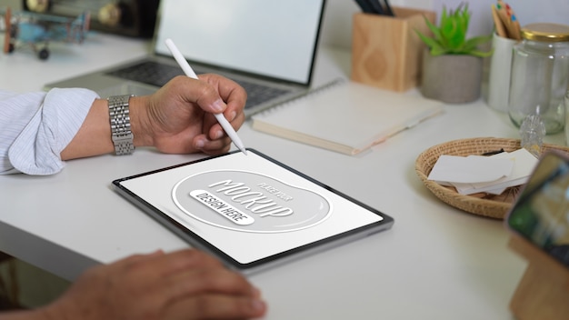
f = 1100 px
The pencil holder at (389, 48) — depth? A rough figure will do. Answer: 149 cm
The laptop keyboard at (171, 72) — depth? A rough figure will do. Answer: 158 cm
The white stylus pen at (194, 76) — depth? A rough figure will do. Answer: 129 cm
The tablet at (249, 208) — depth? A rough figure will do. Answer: 113 cm
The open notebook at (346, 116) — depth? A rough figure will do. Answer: 138 cm
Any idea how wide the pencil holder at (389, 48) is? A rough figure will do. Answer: 11 cm
